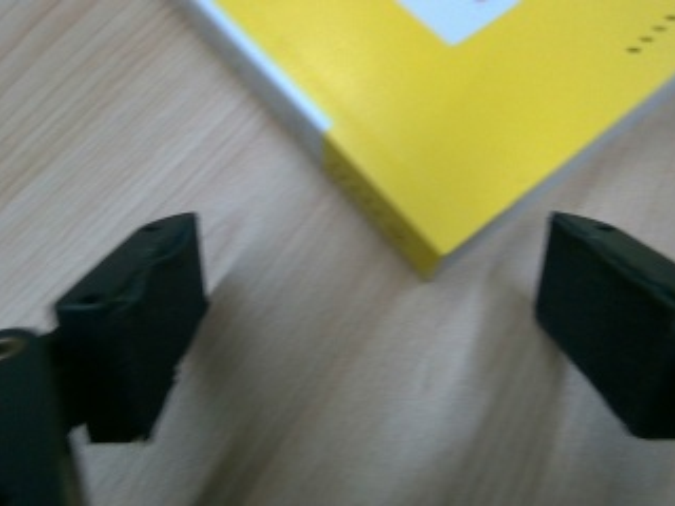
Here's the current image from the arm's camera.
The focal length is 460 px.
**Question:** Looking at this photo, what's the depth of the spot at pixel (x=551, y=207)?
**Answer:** about 11.3 cm

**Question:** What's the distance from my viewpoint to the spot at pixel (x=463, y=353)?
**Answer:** about 9.9 cm

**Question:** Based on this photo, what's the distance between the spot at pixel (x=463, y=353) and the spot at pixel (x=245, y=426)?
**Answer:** about 4.8 cm

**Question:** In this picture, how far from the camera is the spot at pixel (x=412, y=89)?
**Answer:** about 10.9 cm

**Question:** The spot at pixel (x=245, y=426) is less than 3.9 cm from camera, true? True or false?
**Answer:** false

